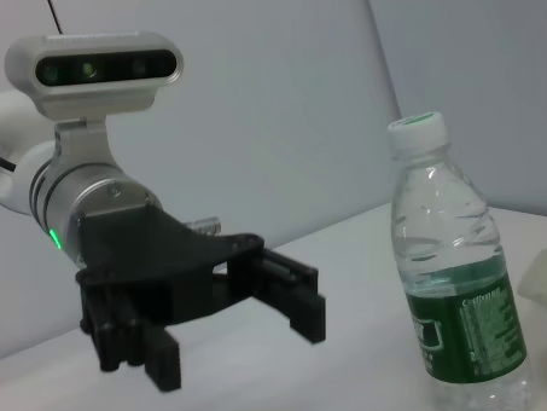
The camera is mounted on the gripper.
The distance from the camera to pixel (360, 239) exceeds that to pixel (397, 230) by 40.4 cm.
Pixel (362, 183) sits 93.3 cm from the camera.
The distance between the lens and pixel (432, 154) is 40.7 cm.
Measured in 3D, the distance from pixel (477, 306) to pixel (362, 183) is 52.7 cm.
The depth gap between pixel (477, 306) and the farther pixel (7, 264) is 38.2 cm.
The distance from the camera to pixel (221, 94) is 85.8 cm.
